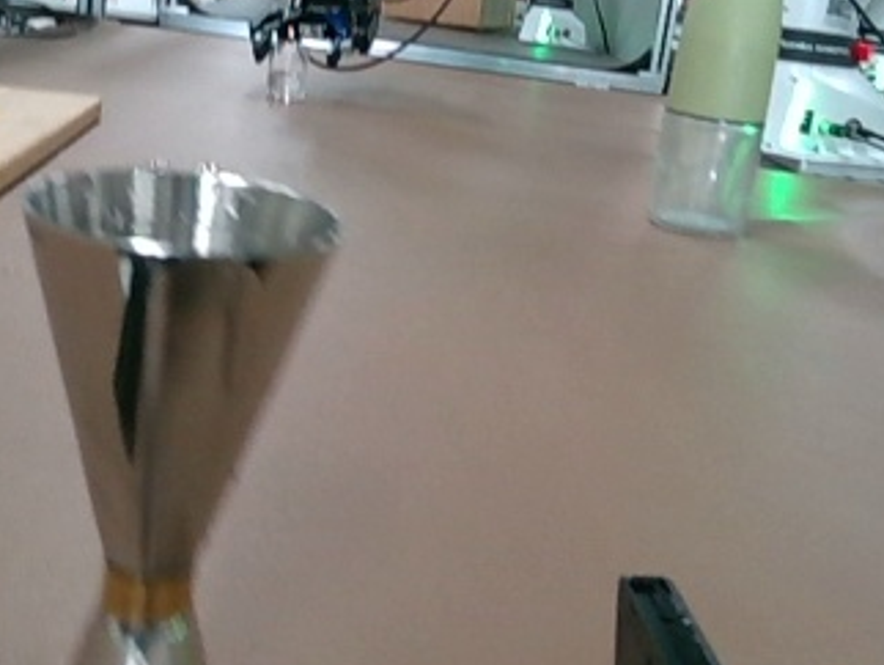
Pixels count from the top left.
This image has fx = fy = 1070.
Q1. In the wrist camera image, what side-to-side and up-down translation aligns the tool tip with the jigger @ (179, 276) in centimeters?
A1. Left: 1.5 centimetres; up: 5.4 centimetres

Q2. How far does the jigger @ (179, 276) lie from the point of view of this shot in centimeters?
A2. About 13.9 centimetres

